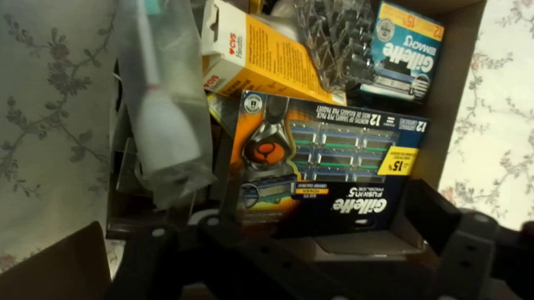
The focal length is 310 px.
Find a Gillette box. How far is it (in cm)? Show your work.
Pixel: (323, 158)
Edges: (314, 235), (334, 105)
Size in the image = sqrt((334 - 314)^2 + (235 - 105)^2) = 132 px
Actual size: about 12.5 cm
Depth = focal length * actual size / size in the image = 310 * 12.5 / 132 = 29.4 cm
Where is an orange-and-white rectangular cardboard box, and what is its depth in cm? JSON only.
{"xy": [256, 61], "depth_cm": 22.1}
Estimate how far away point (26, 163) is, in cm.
27.9
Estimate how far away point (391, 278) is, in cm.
8.8
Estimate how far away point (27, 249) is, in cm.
28.8
